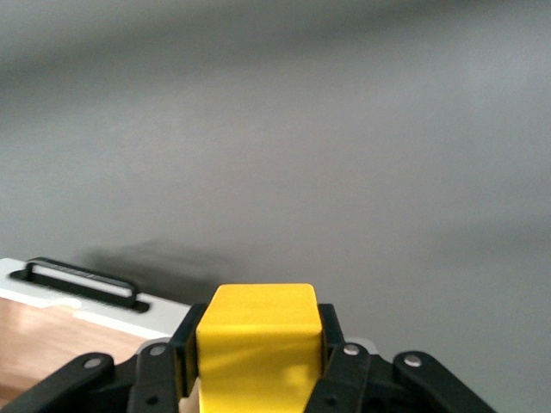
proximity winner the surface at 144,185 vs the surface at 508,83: surface at 508,83
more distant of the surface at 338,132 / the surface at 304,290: surface at 338,132
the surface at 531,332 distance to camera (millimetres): 530
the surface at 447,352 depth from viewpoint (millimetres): 556
